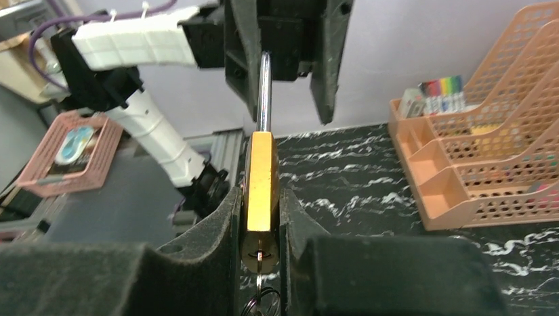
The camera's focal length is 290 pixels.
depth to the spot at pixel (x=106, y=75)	426 mm
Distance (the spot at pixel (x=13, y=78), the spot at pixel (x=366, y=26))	2129 mm
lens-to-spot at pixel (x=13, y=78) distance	1769 mm
